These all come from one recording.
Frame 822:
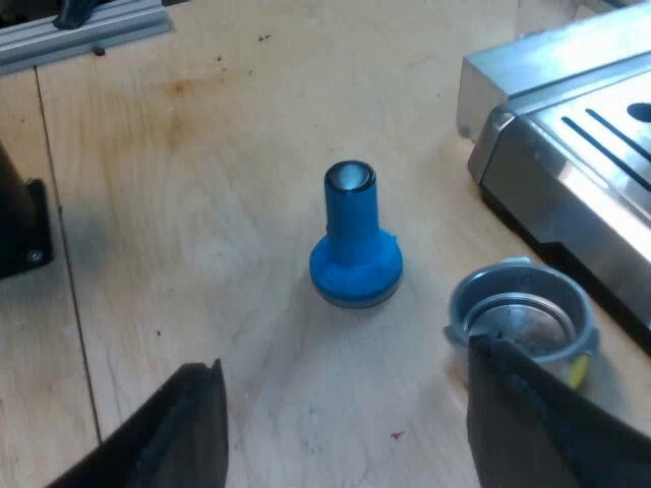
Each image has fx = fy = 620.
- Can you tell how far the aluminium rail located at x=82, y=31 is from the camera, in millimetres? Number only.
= 524
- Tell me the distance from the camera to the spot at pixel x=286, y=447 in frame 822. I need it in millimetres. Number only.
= 277
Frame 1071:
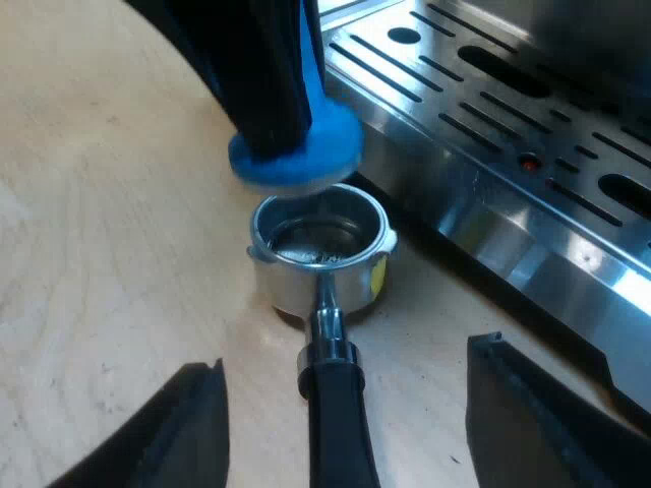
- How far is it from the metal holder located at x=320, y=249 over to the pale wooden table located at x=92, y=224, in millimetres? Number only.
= 118
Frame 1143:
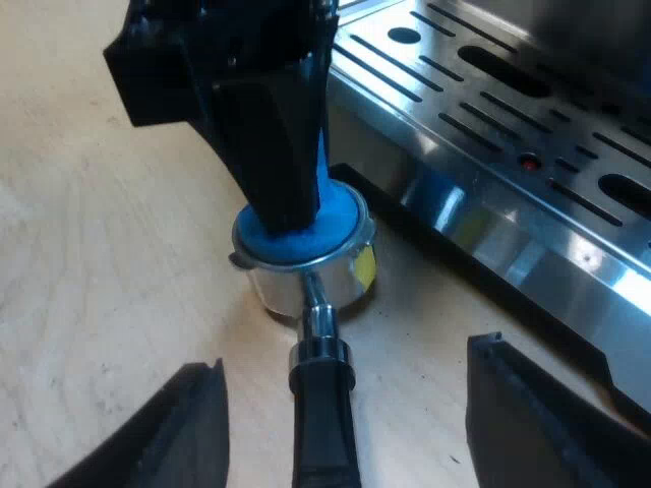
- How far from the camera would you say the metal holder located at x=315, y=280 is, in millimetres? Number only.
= 248
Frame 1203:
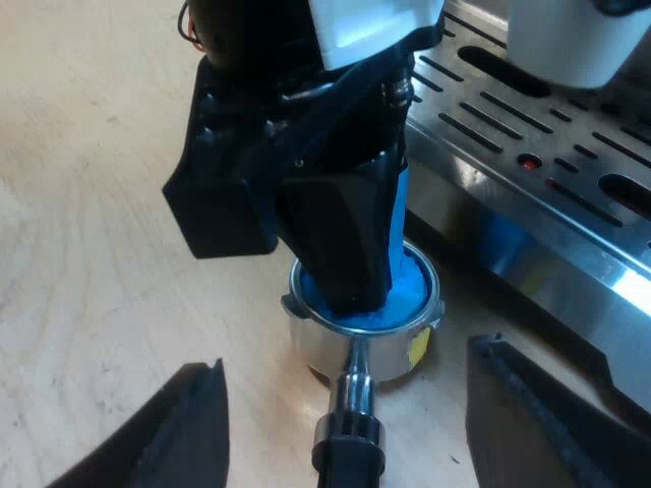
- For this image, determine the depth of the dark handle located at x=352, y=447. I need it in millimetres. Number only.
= 207
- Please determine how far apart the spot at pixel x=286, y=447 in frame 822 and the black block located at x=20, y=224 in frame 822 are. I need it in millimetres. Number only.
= 207
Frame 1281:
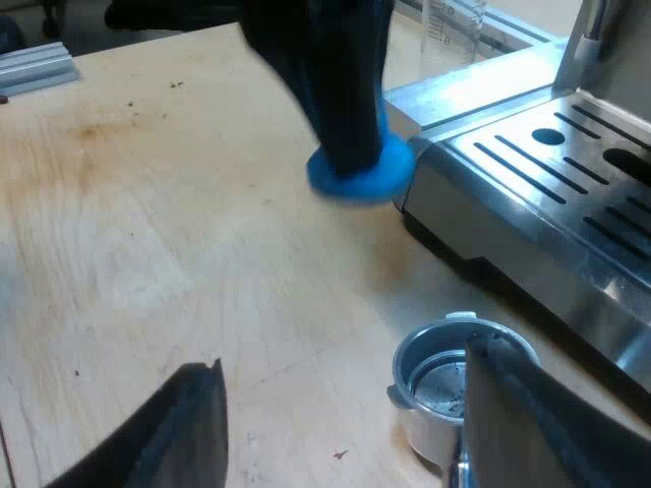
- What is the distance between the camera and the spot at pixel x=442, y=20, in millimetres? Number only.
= 465
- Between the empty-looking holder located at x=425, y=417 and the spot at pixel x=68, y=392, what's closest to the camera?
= empty-looking holder located at x=425, y=417
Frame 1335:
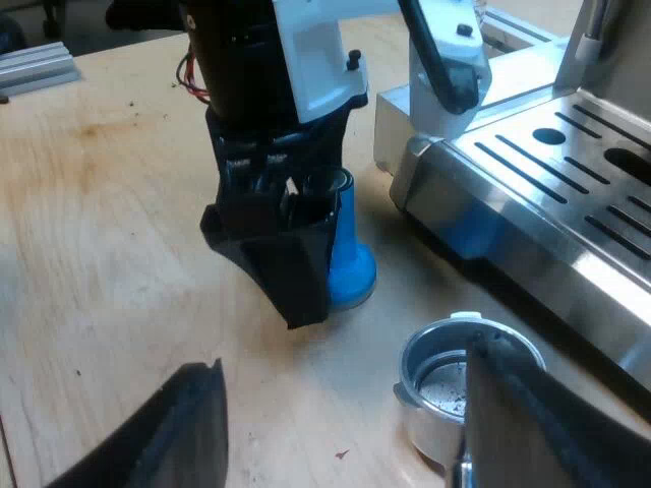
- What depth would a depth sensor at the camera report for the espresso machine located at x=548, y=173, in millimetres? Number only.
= 330
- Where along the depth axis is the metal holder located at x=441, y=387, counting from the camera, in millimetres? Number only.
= 277
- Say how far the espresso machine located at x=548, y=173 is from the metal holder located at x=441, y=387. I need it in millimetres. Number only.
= 132
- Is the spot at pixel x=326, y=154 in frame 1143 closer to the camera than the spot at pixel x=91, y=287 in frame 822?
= Yep.
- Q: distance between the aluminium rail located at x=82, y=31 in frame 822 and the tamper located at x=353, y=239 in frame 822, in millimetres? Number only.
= 357
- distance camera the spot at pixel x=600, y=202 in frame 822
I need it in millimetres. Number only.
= 292
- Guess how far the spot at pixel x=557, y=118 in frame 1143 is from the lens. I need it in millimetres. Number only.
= 303
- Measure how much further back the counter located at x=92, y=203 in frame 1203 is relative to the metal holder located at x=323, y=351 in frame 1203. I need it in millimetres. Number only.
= 90
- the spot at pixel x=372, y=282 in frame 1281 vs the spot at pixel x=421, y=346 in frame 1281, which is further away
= spot at pixel x=372, y=282 in frame 1281
